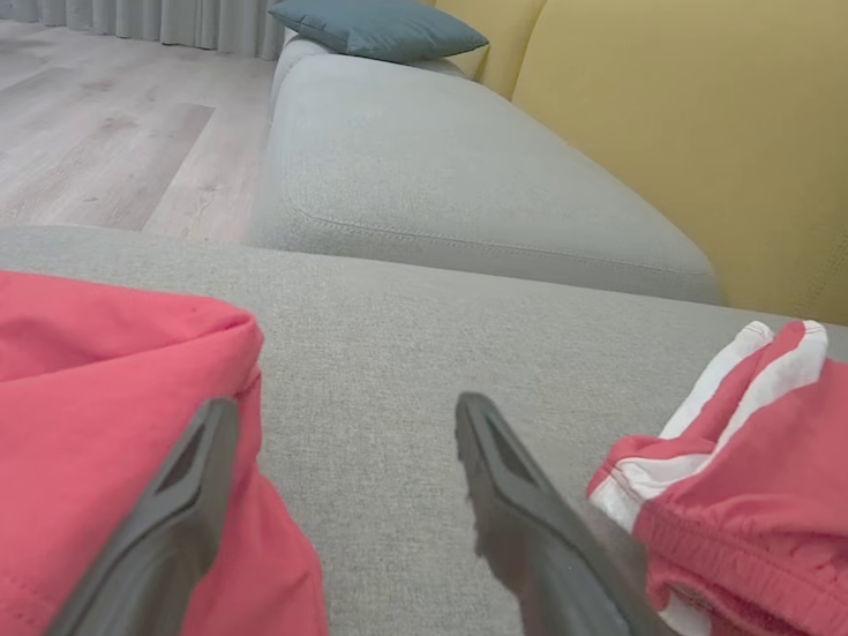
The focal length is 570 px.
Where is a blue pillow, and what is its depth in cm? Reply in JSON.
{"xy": [375, 25], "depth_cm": 147.5}
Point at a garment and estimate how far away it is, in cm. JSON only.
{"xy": [837, 519], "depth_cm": 17.0}
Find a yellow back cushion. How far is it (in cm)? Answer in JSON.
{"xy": [832, 112], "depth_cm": 59.0}
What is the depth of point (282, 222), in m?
0.614
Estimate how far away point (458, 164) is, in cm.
70.6
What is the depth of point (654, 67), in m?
0.911
